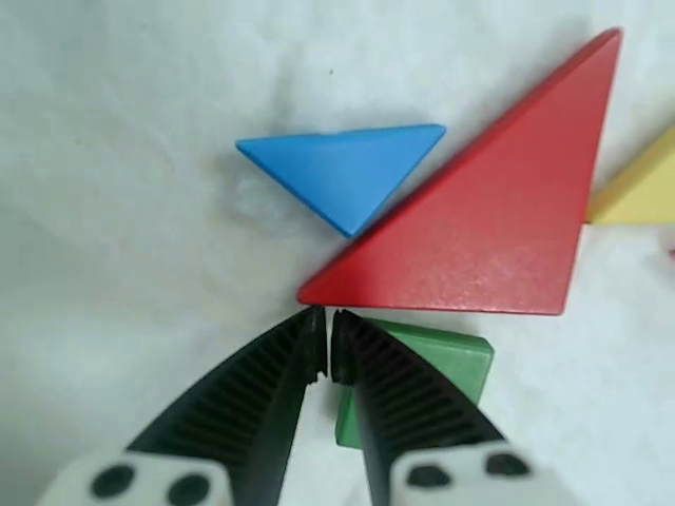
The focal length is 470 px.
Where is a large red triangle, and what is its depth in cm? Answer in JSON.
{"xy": [485, 233], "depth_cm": 11.9}
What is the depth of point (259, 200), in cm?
11.9
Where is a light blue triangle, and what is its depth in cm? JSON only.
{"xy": [343, 170], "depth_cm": 10.9}
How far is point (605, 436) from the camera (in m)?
0.149
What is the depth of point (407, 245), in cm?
11.9
